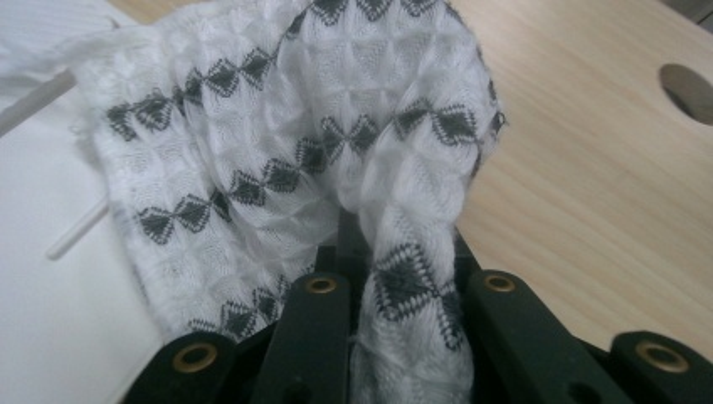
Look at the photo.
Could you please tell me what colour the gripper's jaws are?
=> The gripper's jaws are black.
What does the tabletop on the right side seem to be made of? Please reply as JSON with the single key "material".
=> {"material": "wood or wood-effect laminate"}
Now find how far the white cloth @ (295, 143) is from the spot at pixel (414, 382). Measure in mm.
=> I'd say 64 mm.
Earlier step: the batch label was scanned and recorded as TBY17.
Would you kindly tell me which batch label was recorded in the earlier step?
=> TBY17
For this image, determine the depth of the white cloth @ (295, 143). Measure in mm.
=> Around 98 mm.
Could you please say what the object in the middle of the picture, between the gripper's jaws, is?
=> A patterned cloth
What's the as-the-crow-flies distance from the spot at pixel (441, 90) to the spot at pixel (226, 128) in mm?
=> 63 mm
